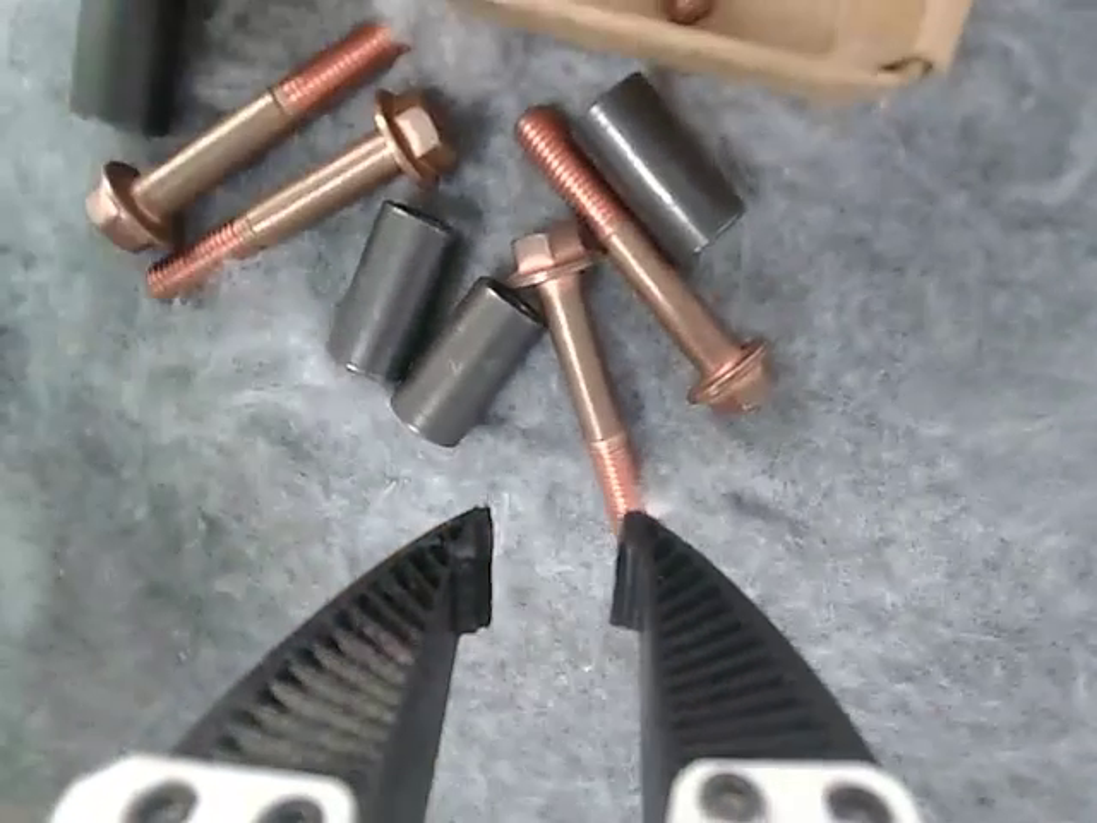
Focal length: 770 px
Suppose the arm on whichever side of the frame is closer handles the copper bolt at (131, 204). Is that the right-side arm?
no

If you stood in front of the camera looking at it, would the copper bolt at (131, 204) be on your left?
no

